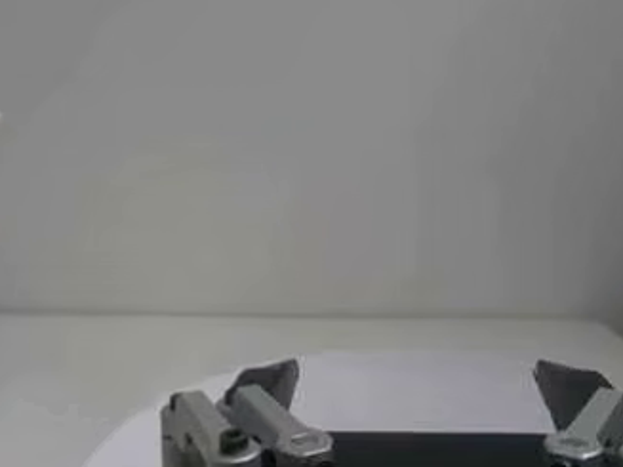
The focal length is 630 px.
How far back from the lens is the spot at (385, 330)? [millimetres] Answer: 607 millimetres
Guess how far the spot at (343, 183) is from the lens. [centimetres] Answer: 63.2 centimetres
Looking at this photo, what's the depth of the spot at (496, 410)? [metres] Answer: 0.409 metres
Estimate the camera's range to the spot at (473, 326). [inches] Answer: 24.5 inches
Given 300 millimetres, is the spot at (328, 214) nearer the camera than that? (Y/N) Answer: N
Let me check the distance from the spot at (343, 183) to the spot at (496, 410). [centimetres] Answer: 29.4 centimetres
